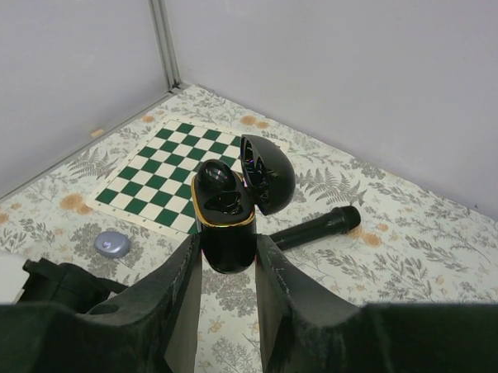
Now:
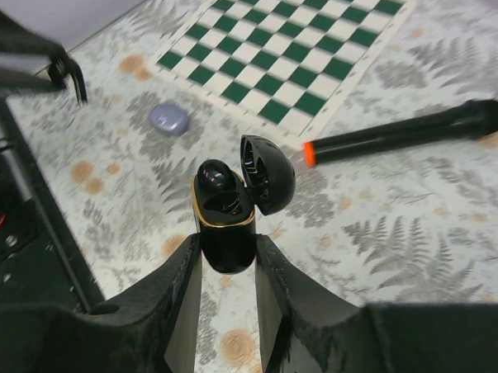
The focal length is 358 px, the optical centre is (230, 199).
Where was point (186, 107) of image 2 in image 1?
[125, 233]
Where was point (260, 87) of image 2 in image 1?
[185, 213]
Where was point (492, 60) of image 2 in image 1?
[343, 181]
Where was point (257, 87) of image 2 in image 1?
[183, 213]
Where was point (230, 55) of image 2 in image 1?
[158, 190]
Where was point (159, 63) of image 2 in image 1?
[98, 199]
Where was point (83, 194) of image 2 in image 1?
hidden
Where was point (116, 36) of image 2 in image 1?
[55, 180]
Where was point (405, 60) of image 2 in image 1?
hidden
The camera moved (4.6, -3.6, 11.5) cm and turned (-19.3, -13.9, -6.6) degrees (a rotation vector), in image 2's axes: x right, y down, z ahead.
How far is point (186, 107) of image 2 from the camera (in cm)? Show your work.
Match in image 1: (125, 233)
Lens distortion: small
Corrected for the turn = (125, 233) rotated by (19.3, 13.9, 6.6) degrees = (217, 104)
Shift in x = 217 - 186 = 31 px
Pixels from centre = 217 - 230 = -13 px
Depth = (focal length * move right - pixels from centre * move ahead) / shift = (358 * 4.6 - (-13) * 11.5) / 31 = (1646.8 - (-149.5)) / 31 = 1796.3 / 31 = 57.9 cm
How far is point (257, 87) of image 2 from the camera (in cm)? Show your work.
Match in image 1: (183, 213)
Lens distortion: small
Corrected for the turn = (183, 213) rotated by (19.3, 13.9, 6.6) degrees = (277, 88)
Shift in x = 277 - 257 = 20 px
Pixels from centre = 277 - 230 = 47 px
Depth = (focal length * move right - pixels from centre * move ahead) / shift = (358 * 4.6 - 47 * 11.5) / 20 = (1646.8 - 540.5) / 20 = 1106.3 / 20 = 55.3 cm
